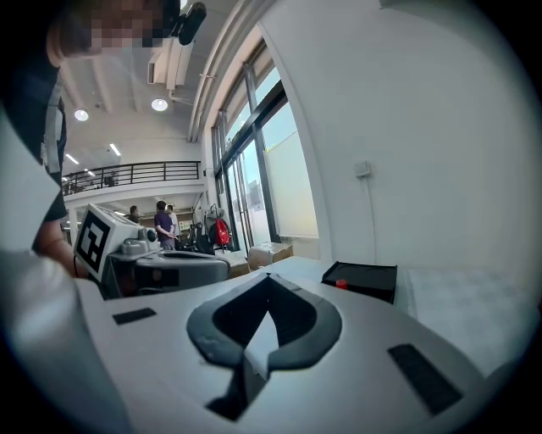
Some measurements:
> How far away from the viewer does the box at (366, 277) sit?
approx. 352mm
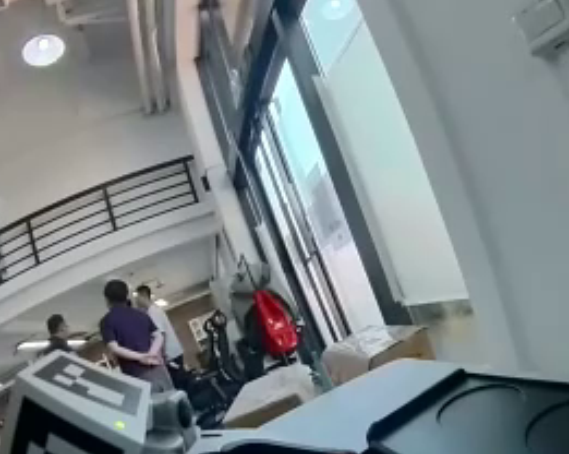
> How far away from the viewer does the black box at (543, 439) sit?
approx. 140mm
